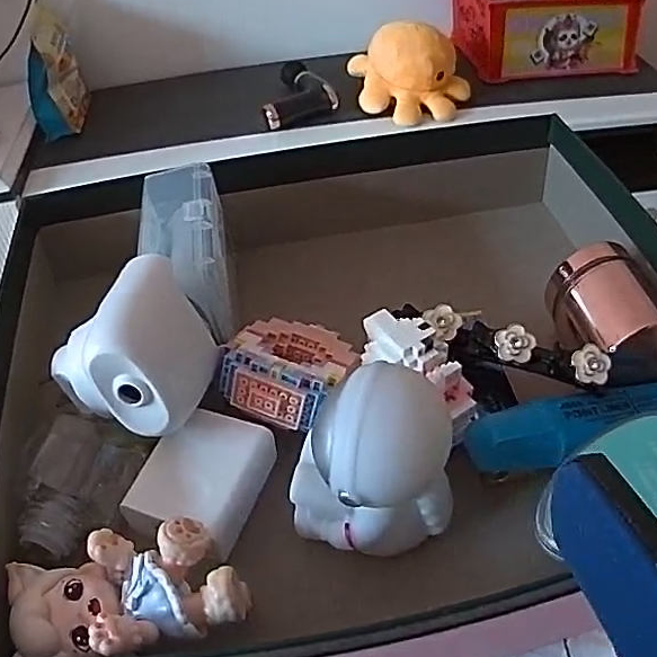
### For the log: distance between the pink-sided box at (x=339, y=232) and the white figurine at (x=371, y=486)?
7in

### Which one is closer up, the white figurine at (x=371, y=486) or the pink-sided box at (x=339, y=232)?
the white figurine

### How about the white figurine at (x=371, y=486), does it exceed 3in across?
no

